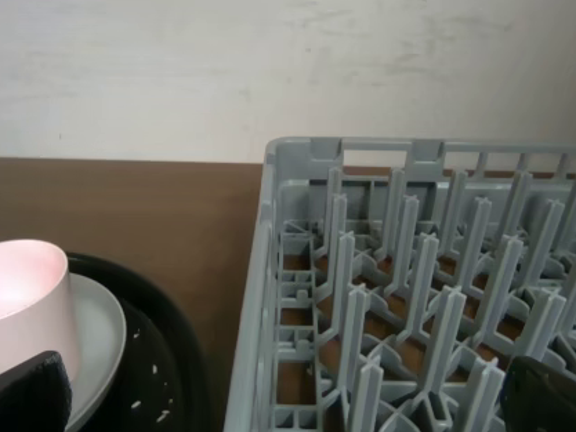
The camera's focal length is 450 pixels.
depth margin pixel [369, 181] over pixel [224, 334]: 4.2 in
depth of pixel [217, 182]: 22.6 in
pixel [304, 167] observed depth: 17.1 in
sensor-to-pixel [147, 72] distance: 22.7 in
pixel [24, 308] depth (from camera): 9.0 in
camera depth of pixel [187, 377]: 11.3 in
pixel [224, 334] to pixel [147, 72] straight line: 15.3 in
